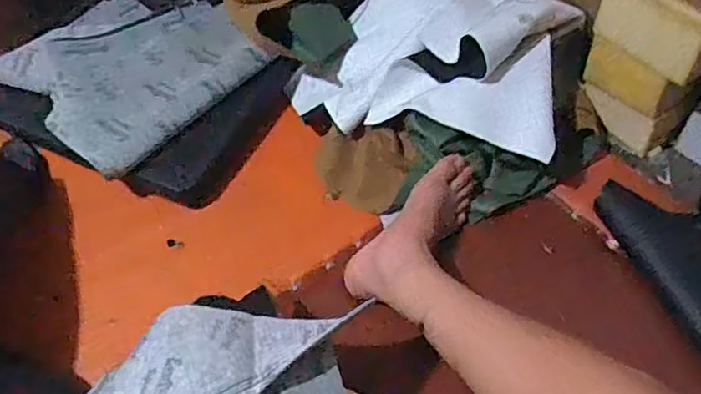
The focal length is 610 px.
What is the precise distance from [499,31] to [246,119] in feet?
1.32

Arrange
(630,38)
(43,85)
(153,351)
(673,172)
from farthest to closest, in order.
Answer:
1. (43,85)
2. (673,172)
3. (630,38)
4. (153,351)

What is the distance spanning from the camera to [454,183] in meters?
0.84

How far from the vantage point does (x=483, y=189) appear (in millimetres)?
858

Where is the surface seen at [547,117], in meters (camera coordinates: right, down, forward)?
(0.259, -0.104, 0.804)

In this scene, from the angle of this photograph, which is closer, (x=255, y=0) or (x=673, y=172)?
(x=673, y=172)

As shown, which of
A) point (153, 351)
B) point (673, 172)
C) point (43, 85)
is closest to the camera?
point (153, 351)

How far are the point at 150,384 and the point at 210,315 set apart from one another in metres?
0.12

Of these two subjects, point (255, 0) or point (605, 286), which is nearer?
point (605, 286)

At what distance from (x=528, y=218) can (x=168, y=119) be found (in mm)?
542

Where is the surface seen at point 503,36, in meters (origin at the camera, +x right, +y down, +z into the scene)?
(0.199, -0.209, 0.800)

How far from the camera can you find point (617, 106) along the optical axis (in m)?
0.87

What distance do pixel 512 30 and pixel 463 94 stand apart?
0.343 ft

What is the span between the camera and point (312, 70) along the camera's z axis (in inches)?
40.57

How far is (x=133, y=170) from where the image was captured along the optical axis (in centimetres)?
89.1

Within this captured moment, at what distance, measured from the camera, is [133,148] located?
0.89 m

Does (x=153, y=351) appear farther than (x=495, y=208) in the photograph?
No

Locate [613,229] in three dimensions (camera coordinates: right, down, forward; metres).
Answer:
(0.359, 0.045, 0.827)

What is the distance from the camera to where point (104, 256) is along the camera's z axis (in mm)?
856

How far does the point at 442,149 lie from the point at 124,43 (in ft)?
1.82

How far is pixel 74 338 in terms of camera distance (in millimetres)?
800

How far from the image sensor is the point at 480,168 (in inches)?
33.57

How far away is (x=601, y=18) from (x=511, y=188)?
25.6 centimetres
